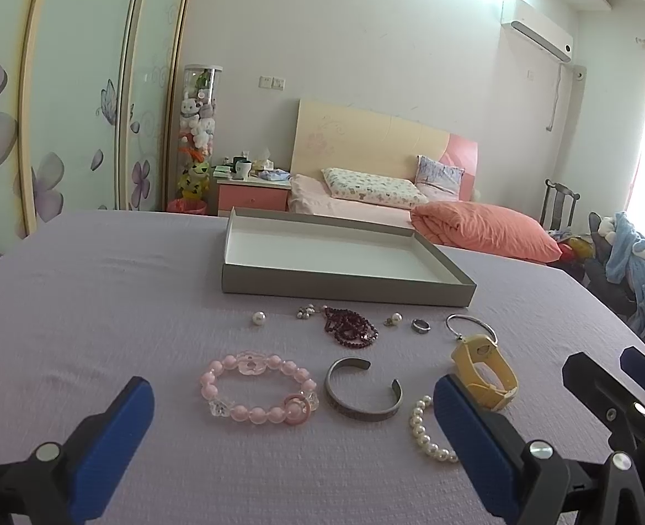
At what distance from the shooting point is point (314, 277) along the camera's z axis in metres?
0.37

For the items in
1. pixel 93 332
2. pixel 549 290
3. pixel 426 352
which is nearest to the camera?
pixel 93 332

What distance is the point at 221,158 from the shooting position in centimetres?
224.9

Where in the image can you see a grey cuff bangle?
(363, 395)

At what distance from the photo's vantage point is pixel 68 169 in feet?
2.93

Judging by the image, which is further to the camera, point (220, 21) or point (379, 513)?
point (220, 21)

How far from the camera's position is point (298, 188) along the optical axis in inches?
81.71

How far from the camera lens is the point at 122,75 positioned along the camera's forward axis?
1156mm

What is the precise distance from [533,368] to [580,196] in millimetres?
3007

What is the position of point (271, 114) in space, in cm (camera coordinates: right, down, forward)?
(-34.0, -103.8, 218.9)

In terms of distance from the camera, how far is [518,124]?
2.51m

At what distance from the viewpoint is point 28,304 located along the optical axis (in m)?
0.26

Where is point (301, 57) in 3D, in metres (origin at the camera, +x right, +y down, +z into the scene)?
(-0.117, -1.431, 2.055)

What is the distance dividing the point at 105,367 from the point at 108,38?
139.1 centimetres

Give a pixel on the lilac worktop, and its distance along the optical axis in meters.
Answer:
(21,340), 0.213 meters

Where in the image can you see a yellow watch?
[484,371]

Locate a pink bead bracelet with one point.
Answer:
(258,390)

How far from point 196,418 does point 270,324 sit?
0.438 ft

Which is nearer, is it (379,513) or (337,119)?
(379,513)

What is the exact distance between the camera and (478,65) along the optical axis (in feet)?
7.35

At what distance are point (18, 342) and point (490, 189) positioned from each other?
10.390 ft

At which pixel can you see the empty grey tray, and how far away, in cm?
(341, 285), 38.1 cm
